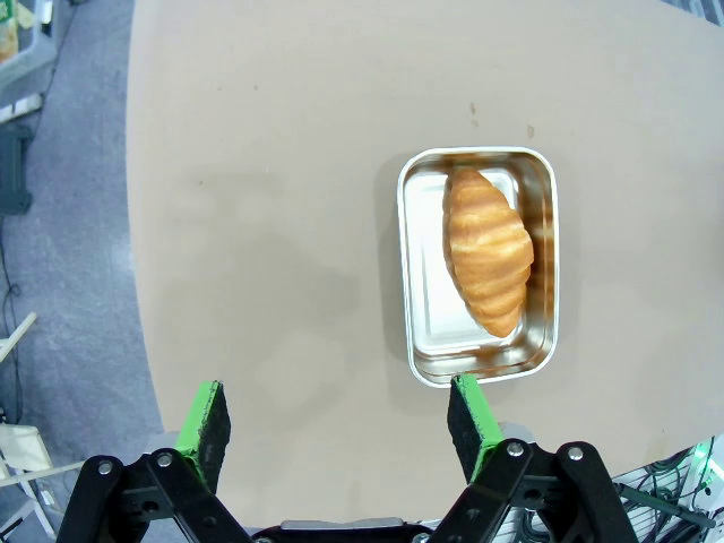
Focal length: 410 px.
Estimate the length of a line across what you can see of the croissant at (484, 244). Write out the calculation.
Real size ≈ 13.5 cm
Edge pixels: (450, 176), (520, 316)
Apparent size = sqrt((520 - 450)^2 + (316 - 176)^2) = 157 px
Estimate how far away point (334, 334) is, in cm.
36.8
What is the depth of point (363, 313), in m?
0.364
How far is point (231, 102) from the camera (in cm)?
32.7
